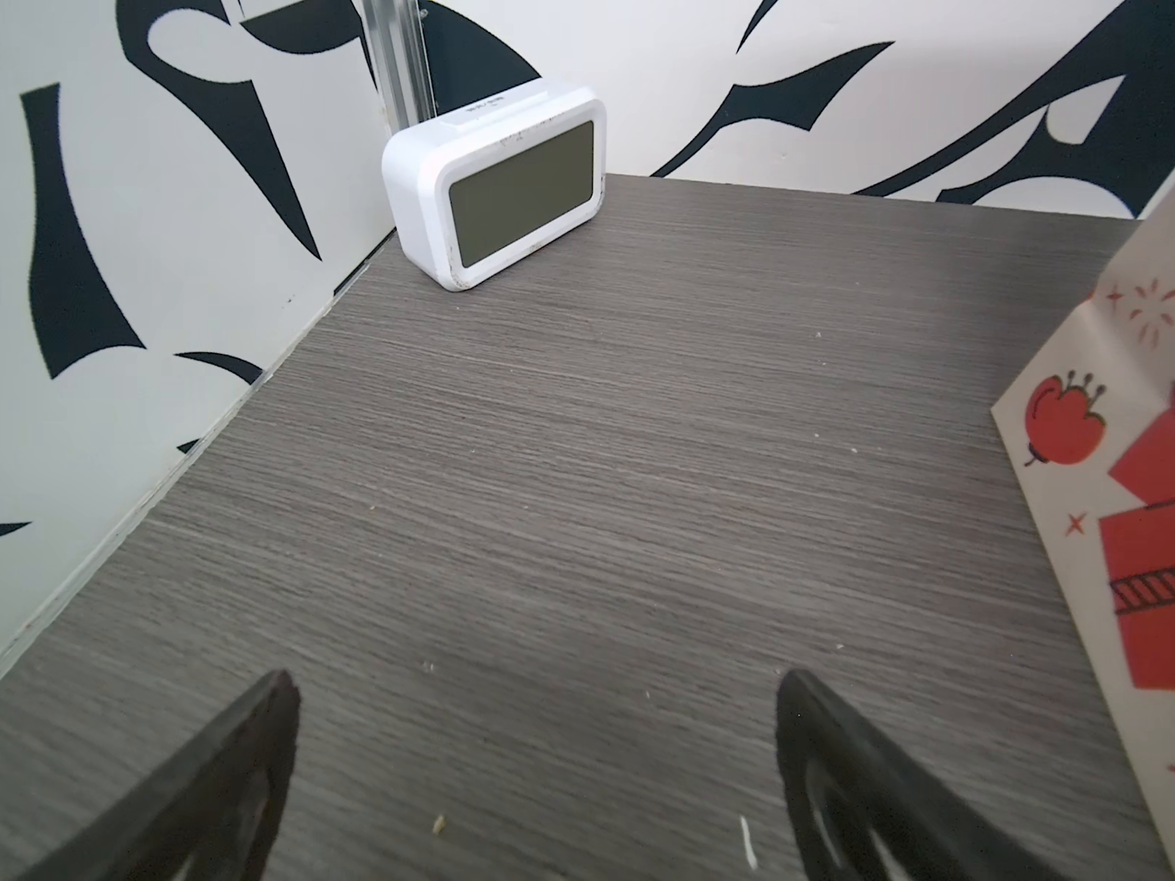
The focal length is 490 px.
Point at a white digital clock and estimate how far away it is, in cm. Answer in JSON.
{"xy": [496, 175], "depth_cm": 27.0}
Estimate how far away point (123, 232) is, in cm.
24.9
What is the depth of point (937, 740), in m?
0.14
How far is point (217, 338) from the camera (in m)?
0.31
